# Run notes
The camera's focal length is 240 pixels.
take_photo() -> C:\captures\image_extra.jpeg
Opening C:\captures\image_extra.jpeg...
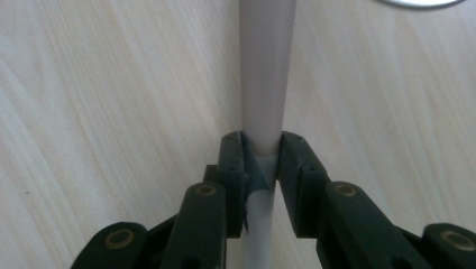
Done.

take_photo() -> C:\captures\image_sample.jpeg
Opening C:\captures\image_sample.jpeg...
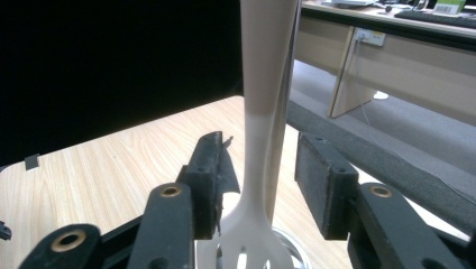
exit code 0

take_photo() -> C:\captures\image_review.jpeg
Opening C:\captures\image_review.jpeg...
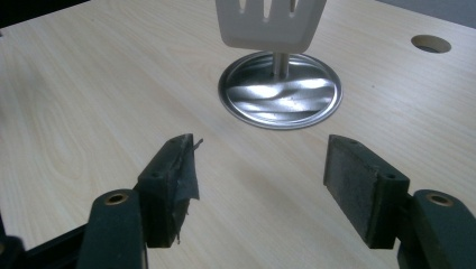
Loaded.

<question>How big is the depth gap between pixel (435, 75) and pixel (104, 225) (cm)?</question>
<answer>24.1 cm</answer>
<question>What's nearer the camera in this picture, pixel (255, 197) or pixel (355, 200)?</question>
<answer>pixel (355, 200)</answer>
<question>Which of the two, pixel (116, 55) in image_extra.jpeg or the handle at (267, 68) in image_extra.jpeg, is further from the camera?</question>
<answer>pixel (116, 55) in image_extra.jpeg</answer>
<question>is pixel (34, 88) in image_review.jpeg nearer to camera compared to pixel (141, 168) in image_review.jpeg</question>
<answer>no</answer>
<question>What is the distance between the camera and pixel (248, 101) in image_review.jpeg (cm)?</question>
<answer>27.8 cm</answer>
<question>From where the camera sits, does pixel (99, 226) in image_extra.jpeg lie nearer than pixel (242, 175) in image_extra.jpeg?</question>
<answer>no</answer>
